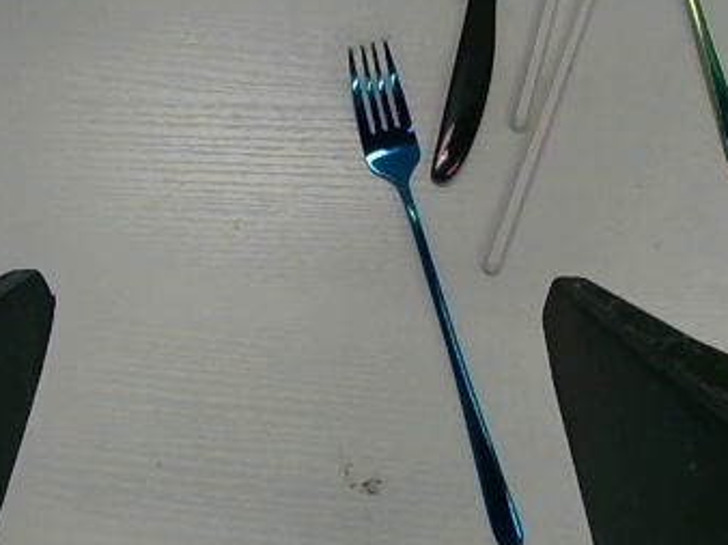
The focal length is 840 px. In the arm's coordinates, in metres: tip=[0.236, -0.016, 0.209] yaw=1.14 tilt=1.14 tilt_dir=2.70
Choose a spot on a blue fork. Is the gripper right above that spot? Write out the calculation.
Blue fork: at (438, 296)
Where the gripper would land: (308, 366)
Offset right in the image ≈ 0.054 m
Offset up in the image ≈ 0.029 m
Image right, in the arm's axes = (cos(yaw), sin(yaw)) = (cos(1.14), sin(1.14)) = (0.418, 0.909)
Image up, in the arm's axes = (-sin(yaw), cos(yaw)) = (-0.909, 0.418)
Move = offset right × image right + offset up × image up = 0.054 × (0.418, 0.909) + 0.029 × (-0.909, 0.418) = (-0.004, 0.061) m
Goal = tip + move = (0.236, -0.016) + (-0.004, 0.061) = (0.232, 0.045) m
Length of the move = √((-0.004)² + 0.061²) = 0.061 m
Lined up (within 0.02 m)? 0.061 ≥ 0.02, so no
